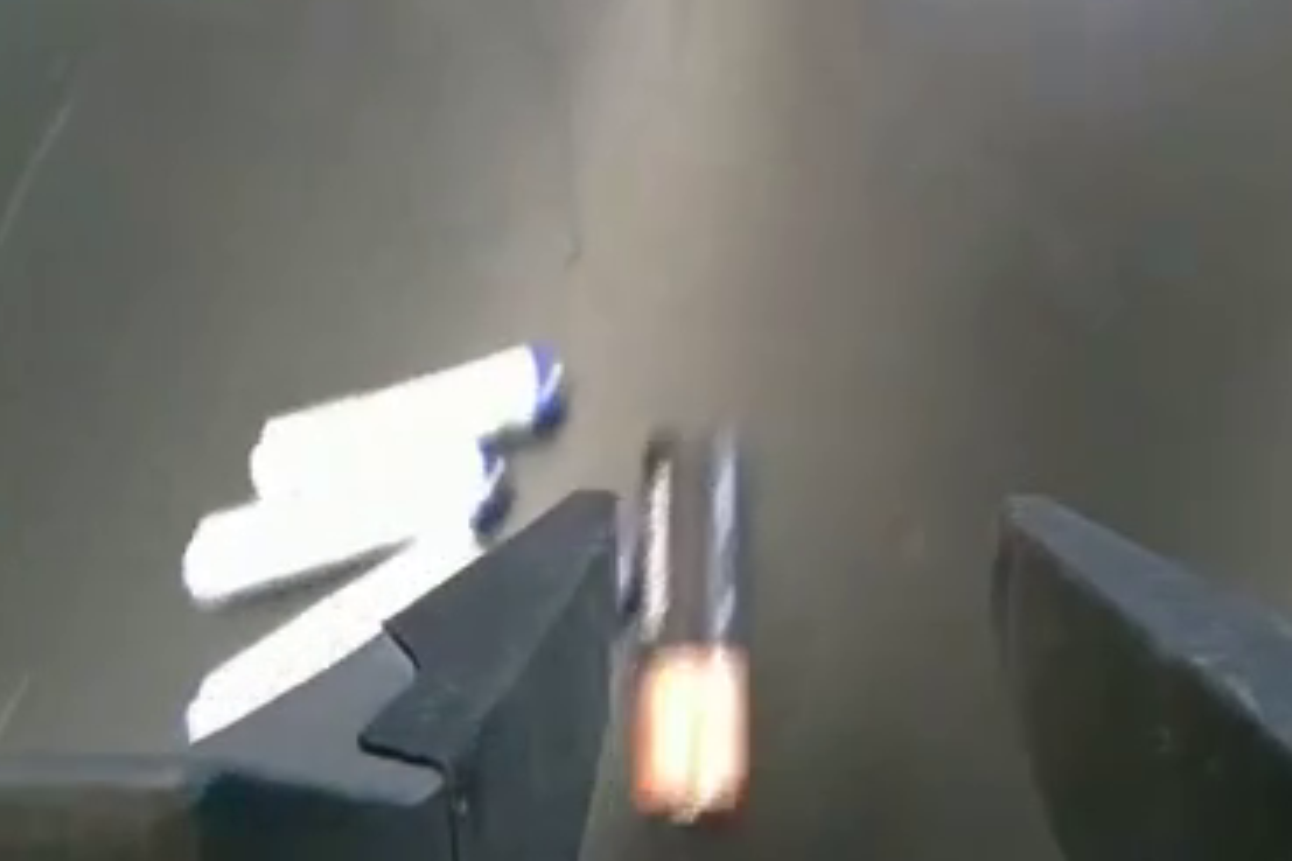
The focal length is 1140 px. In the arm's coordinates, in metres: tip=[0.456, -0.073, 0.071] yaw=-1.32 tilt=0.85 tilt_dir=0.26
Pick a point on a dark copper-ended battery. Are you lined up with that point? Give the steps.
Dark copper-ended battery: at (691, 635)
Spot straight below the gripper: (782, 674)
Gap right in the image: about -0.012 m
Gap up in the image: about 0.004 m
Image right, in the arm's axes = (cos(yaw), sin(yaw)) = (cos(-1.32), sin(-1.32)) = (0.248, -0.969)
Image up, in the arm's axes = (-sin(yaw), cos(yaw)) = (0.969, 0.248)
Move = gap right * image right + gap up * image up = -0.012 * (0.248, -0.969) + 0.004 * (0.969, 0.248) = (0.001, 0.013) m
Goal = tip + move = (0.456, -0.073) + (0.001, 0.013) = (0.457, -0.060) m
Distance to move = sqrt(0.001^2 + 0.013^2) = 0.013 m
Lined up (within 0.02 m)? 0.013 < 0.02, so yes
